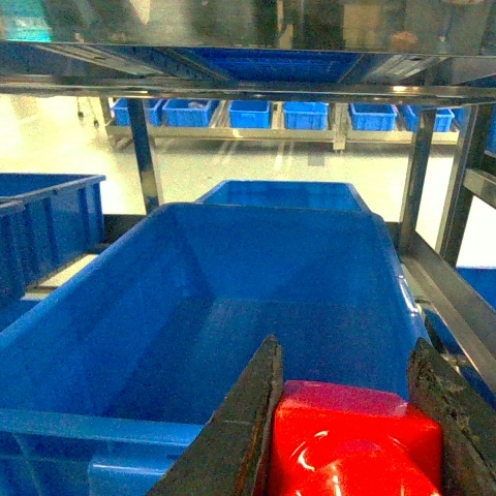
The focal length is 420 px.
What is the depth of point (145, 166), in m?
0.998
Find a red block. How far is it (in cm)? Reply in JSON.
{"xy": [345, 441], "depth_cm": 7.2}
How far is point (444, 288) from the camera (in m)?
0.832
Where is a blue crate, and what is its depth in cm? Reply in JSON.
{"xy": [144, 312], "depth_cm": 53.2}
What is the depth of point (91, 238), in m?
1.045
